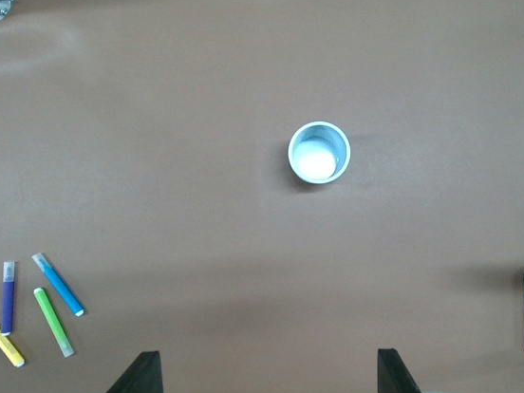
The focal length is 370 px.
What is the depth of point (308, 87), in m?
0.624
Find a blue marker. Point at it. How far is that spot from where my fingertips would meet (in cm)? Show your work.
Where the fingertips would meet: at (269, 357), depth ≈ 16.4 cm
Blue marker: at (39, 259), depth ≈ 64.5 cm
Forward = object depth - fingertip depth = 64.5 - 16.4 = 48.1 cm
Right of the fingertips ≈ -44.0 cm
Down from the fingertips ≈ 0.4 cm
Straight-line distance = √(forward² + right² + down²) = √(48.1² + (-44.0)² + 0.4²) = 65.2 cm
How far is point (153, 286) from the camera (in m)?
0.646
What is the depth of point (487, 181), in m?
0.623
